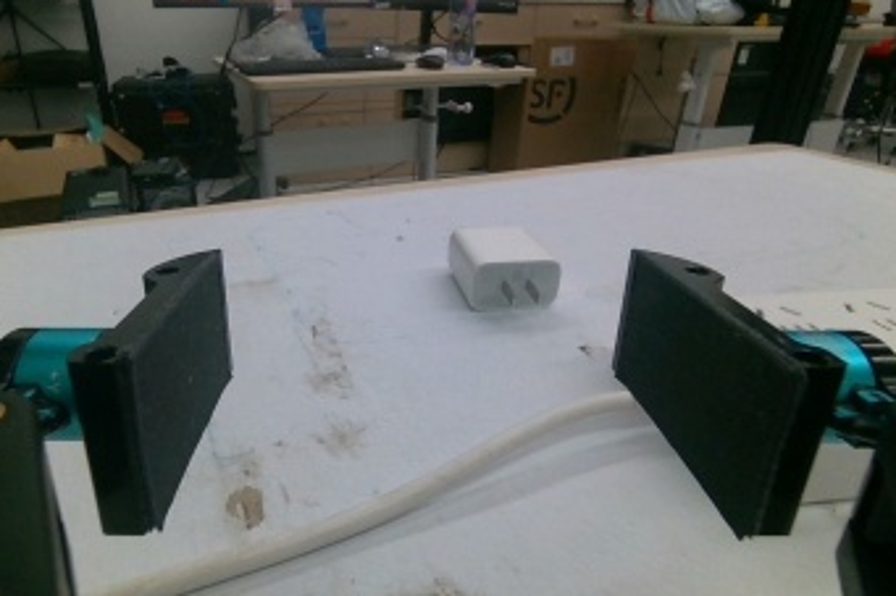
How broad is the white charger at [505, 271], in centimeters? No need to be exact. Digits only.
5
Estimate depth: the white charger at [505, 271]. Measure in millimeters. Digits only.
286
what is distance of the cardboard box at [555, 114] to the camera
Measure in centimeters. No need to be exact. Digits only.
261
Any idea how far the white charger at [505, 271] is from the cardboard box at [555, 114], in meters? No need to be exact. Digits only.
2.56
